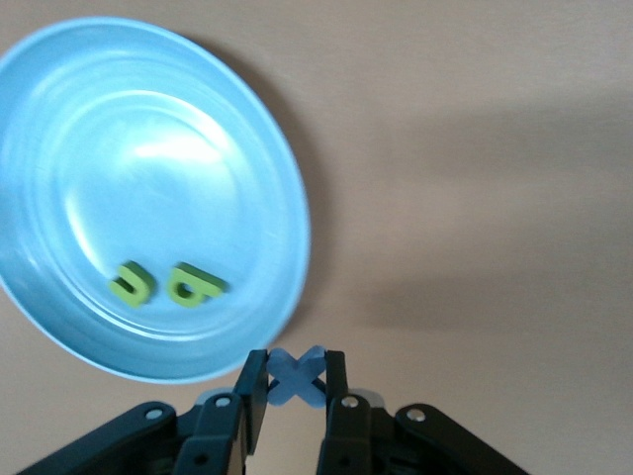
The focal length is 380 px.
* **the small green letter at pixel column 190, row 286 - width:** 3 cm
